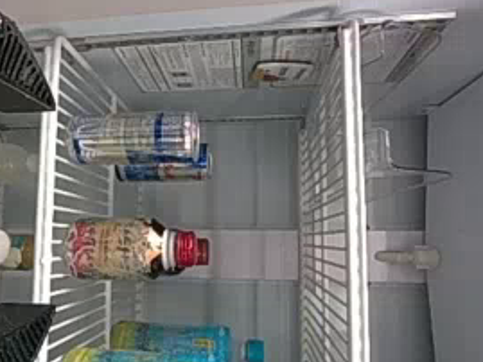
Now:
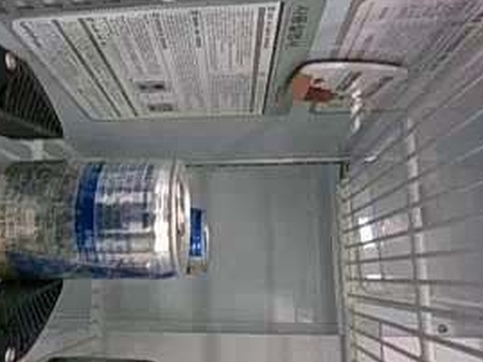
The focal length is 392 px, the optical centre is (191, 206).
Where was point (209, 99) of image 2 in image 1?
[211, 80]
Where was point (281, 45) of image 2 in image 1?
[245, 55]
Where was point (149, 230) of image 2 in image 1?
[182, 140]
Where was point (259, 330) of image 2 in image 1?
[246, 229]
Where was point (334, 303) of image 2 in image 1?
[296, 211]
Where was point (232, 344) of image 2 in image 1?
[228, 237]
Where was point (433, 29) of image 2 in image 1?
[317, 48]
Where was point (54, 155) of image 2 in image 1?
[120, 109]
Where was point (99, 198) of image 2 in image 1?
[162, 127]
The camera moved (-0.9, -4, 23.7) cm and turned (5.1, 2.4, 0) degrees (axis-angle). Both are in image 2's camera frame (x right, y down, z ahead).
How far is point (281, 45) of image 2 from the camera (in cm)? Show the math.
Same point in image 1: (245, 55)
Lens distortion: small
Without the rotation = (245, 55) rotated by (-5.1, -2.4, 0) degrees = (227, 94)
Parallax in x = 227 - 281 = -54 px
Pixels from centre = 227 - 191 = 36 px
Depth = (focal length * move right - pixels from centre * move ahead) / parallax = (392 * (-0.9) - 36 * 23.7) / (-54) = (-352.8 - 853.2) / (-54) = -1206 / (-54) = 22.3 cm
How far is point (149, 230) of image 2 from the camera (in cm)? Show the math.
Same point in image 1: (182, 140)
Lens distortion: small
Without the rotation = (182, 140) rotated by (-5.1, -2.4, 0) degrees = (166, 175)
Parallax in y = 175 - 230 = -55 px
Pixels from centre = 175 - 206 = -31 px
Depth = (focal length * move down - pixels from centre * move ahead) / parallax = (392 * (-4) - (-31) * 23.7) / (-55) = (-1568 - (-734.7)) / (-55) = -833.3 / (-55) = 15.2 cm
